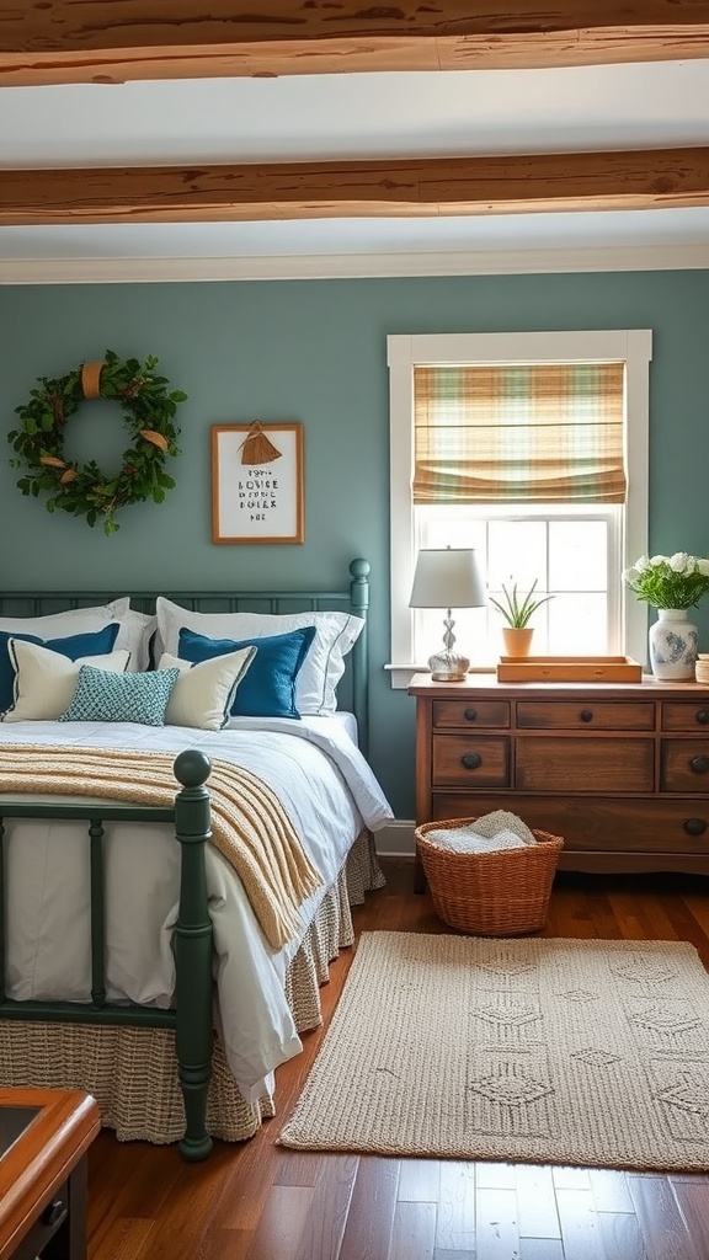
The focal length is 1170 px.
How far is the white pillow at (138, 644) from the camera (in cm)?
460.9
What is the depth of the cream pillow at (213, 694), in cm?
403.1
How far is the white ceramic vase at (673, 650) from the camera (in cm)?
449.2
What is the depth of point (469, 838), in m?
4.00
